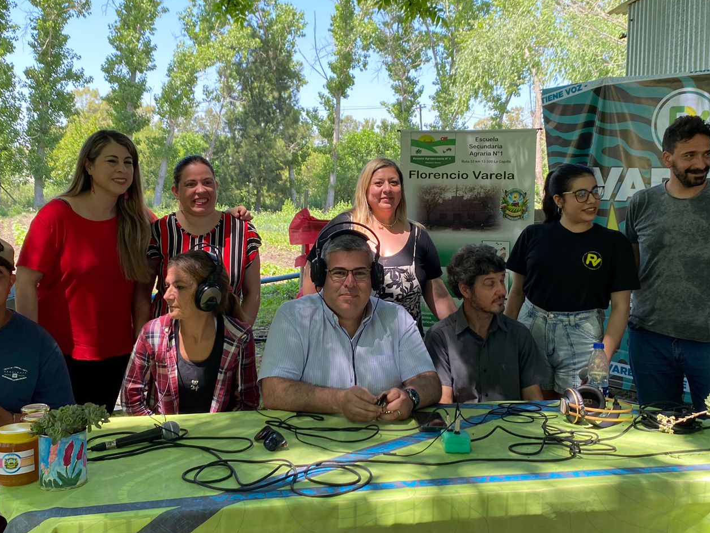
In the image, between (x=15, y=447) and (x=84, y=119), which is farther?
(x=84, y=119)

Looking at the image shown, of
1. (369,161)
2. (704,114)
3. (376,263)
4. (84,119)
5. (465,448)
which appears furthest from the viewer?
(84,119)

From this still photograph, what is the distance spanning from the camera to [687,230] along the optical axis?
127 inches

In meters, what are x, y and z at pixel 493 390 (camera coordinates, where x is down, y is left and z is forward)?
(0.59, -0.67, 3.01)

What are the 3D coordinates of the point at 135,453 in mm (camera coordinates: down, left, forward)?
(610, 720, 2094)

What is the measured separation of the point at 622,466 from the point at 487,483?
49 centimetres

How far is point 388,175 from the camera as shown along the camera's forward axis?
359 cm

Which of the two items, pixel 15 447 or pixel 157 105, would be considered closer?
pixel 15 447

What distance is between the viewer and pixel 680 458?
2111 mm

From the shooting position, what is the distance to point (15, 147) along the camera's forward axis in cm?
2529

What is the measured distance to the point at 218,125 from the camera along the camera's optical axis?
35035 millimetres

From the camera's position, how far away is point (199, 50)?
32.6 metres

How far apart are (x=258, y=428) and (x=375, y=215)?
66.1 inches

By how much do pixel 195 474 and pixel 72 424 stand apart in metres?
0.38

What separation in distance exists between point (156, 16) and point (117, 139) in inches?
1220

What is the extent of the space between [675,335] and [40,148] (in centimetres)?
2835

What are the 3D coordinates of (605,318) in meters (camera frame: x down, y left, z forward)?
(0.43, -2.07, 5.16)

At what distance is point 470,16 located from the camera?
31.4 metres

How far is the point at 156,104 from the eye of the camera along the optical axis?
1251 inches

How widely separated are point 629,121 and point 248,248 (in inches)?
131

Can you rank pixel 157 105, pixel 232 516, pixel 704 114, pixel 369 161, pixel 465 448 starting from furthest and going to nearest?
pixel 157 105 > pixel 704 114 > pixel 369 161 > pixel 465 448 > pixel 232 516

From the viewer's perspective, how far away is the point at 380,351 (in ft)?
8.98

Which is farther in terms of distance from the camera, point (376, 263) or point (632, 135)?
point (632, 135)
